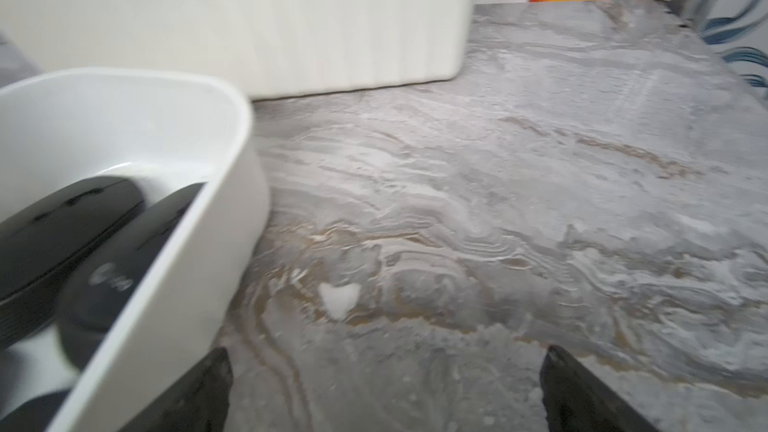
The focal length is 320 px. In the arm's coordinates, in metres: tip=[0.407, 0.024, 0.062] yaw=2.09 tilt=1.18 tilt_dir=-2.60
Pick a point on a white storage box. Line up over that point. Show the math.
White storage box: at (160, 128)
Spot straight below the gripper: (395, 397)
Gap right in the image ≈ -0.143 m
Gap up in the image ≈ 0.125 m
Image right, in the arm's axes = (cos(yaw), sin(yaw)) = (cos(2.09), sin(2.09)) = (-0.496, 0.868)
Image up, in the arm's axes = (-sin(yaw), cos(yaw)) = (-0.868, -0.496)
Move = gap right * image right + gap up * image up = -0.143 * (-0.496, 0.868) + 0.125 * (-0.868, -0.496) = (-0.038, -0.186) m
Goal = tip + move = (0.407, 0.024) + (-0.038, -0.186) = (0.369, -0.162) m
Distance to move = sqrt((-0.038)^2 + (-0.186)^2) = 0.190 m
Already lined up (within 0.02 m)? 0.190 >= 0.02, so no
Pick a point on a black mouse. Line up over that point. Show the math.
Black mouse: at (101, 285)
Spot straight below the gripper: (395, 397)
Gap right in the image ≈ -0.119 m
Gap up in the image ≈ 0.030 m
Image right, in the arm's axes = (cos(yaw), sin(yaw)) = (cos(2.09), sin(2.09)) = (-0.496, 0.868)
Image up, in the arm's axes = (-sin(yaw), cos(yaw)) = (-0.868, -0.496)
Move = gap right * image right + gap up * image up = -0.119 * (-0.496, 0.868) + 0.030 * (-0.868, -0.496) = (0.033, -0.118) m
Goal = tip + move = (0.407, 0.024) + (0.033, -0.118) = (0.440, -0.094) m
Distance to move = sqrt(0.033^2 + (-0.118)^2) = 0.123 m
Already lined up (within 0.02 m)? 0.123 >= 0.02, so no
